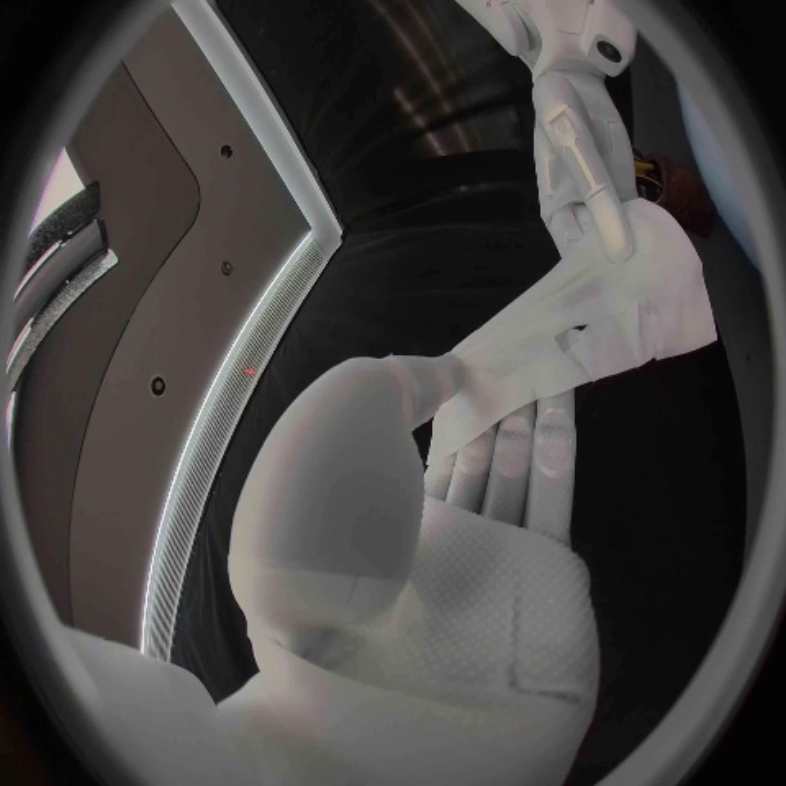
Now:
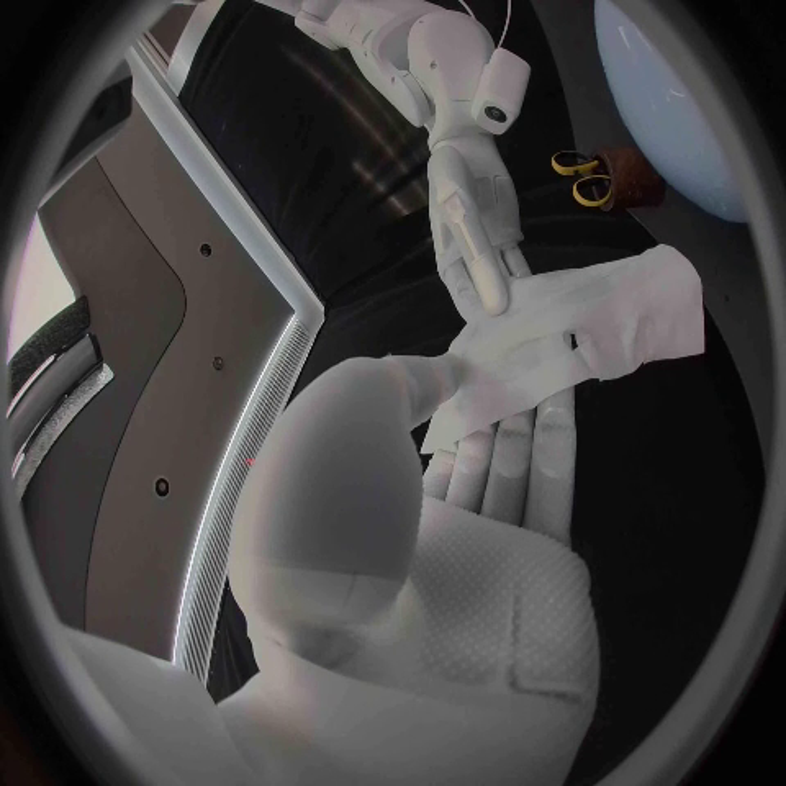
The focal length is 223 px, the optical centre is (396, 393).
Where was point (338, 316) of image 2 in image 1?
[355, 243]
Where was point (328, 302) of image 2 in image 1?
[347, 226]
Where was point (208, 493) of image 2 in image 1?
[203, 397]
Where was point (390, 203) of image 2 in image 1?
[427, 140]
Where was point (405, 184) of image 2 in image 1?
[445, 124]
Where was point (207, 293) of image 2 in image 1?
[223, 196]
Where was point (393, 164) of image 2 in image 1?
[437, 101]
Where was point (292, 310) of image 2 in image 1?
[308, 227]
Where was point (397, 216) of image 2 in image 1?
[431, 155]
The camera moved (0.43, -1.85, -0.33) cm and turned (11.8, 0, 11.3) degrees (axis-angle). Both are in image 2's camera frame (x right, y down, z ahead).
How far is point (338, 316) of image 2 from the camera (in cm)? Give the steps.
Match in image 1: (355, 243)
Lens distortion: too large to triangulate
Estimated depth ≈ 143.9 cm
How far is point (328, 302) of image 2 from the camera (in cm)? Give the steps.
Match in image 1: (347, 226)
Lens distortion: too large to triangulate
Estimated depth ≈ 153.9 cm
